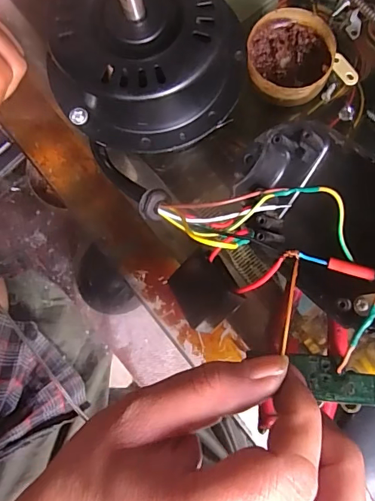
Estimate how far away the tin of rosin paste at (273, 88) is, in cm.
28.1
